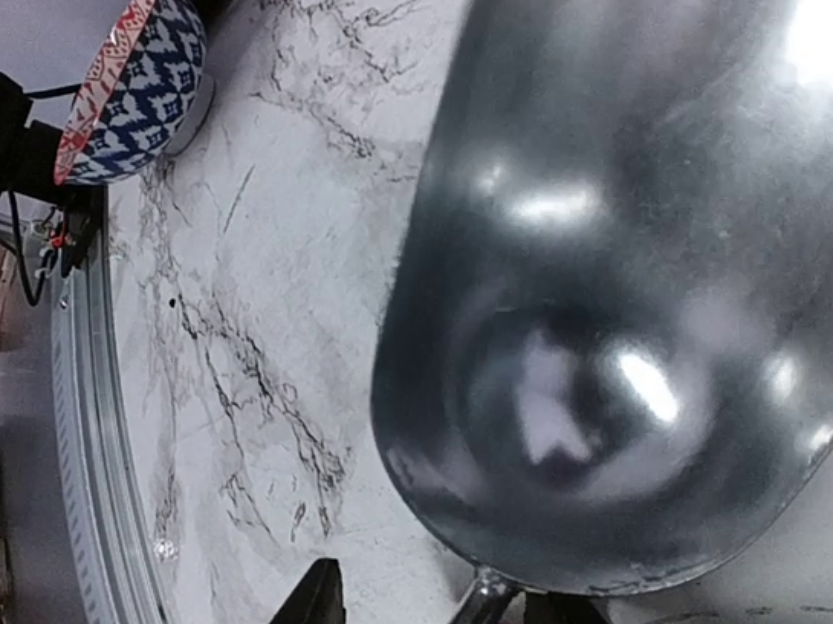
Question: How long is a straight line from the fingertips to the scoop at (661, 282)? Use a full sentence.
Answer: From the end effector fingertips to the scoop at (661, 282) it is 71 millimetres.

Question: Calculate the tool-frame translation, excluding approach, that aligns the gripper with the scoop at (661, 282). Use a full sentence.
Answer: To line the gripper up with the scoop at (661, 282) in its own frame, it should move 41 millimetres to the right and 54 millimetres up.

